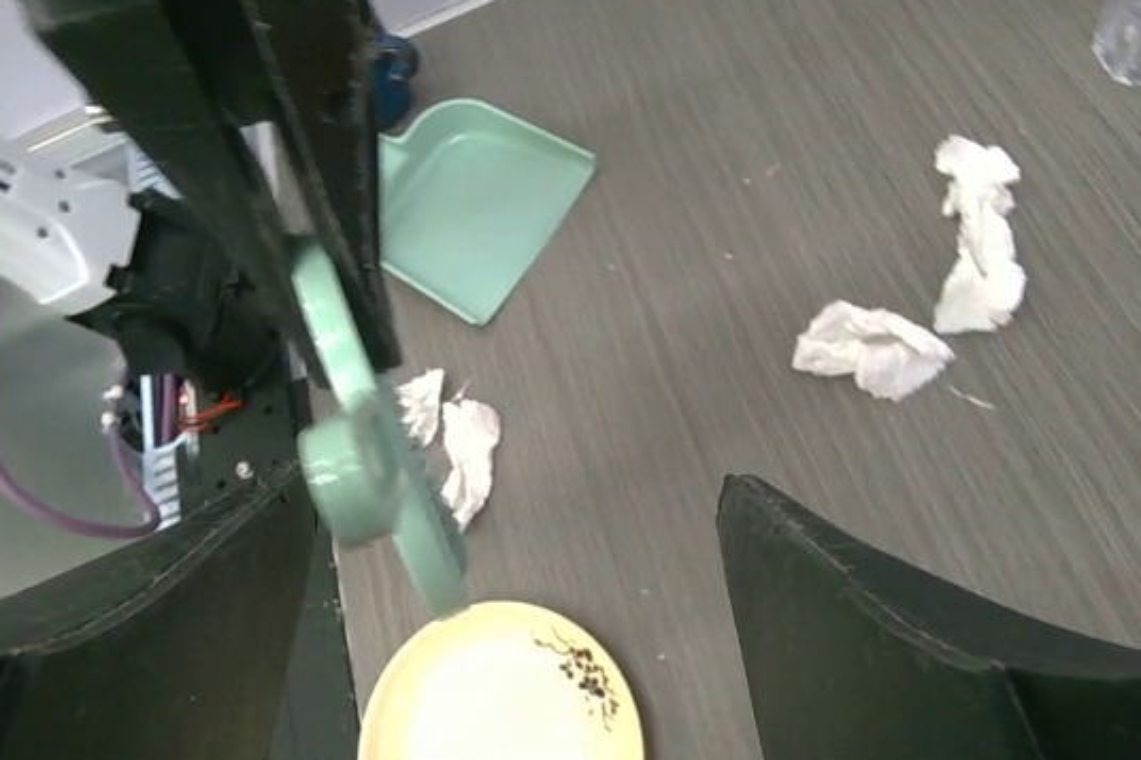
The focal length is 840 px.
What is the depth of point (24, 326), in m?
0.651
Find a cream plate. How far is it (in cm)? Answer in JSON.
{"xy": [501, 750], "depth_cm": 43.3}
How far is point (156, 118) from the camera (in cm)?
16.9
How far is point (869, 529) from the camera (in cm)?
43.0
